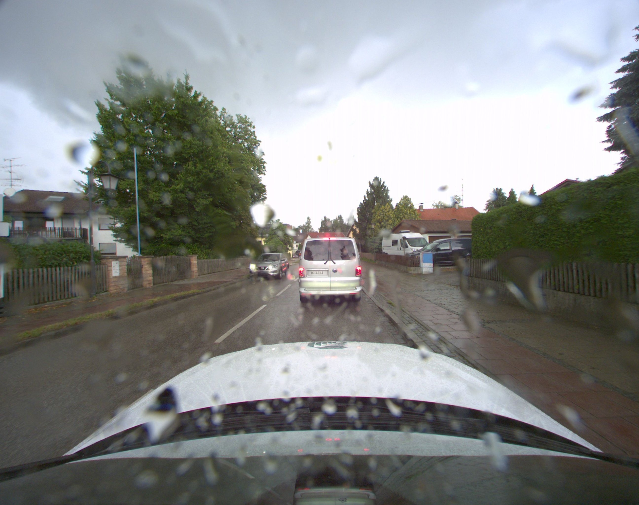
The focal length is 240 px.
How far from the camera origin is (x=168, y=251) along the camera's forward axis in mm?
14168

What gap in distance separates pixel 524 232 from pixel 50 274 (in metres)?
13.0

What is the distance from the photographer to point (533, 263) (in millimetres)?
5374

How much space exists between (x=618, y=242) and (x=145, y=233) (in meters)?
18.3

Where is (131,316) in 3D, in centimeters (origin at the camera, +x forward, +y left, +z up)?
(599, 483, -163)

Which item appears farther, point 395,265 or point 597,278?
point 395,265

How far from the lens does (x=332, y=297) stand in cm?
814

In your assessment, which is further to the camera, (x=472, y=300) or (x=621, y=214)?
(x=472, y=300)

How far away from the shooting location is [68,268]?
762 cm

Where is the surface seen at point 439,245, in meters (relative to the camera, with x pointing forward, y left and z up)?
(14.97, -7.21, 0.36)

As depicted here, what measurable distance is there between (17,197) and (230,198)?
28.5 metres

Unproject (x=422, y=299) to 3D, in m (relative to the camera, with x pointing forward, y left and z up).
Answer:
(6.71, -2.76, -1.35)

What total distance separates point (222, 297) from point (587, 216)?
9460 mm

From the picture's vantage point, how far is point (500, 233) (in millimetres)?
6539

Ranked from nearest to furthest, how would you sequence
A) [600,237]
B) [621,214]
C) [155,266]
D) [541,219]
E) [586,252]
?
[621,214] < [600,237] < [586,252] < [541,219] < [155,266]

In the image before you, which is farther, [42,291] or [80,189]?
[80,189]

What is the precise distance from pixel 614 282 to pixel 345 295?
497 cm

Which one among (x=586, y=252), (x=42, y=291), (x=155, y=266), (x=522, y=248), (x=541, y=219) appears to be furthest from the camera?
(x=155, y=266)

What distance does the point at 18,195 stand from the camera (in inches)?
1044

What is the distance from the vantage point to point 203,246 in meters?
16.5

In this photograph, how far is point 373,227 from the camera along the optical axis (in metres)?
25.7

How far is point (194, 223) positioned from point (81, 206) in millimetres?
22300

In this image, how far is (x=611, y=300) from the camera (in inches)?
152
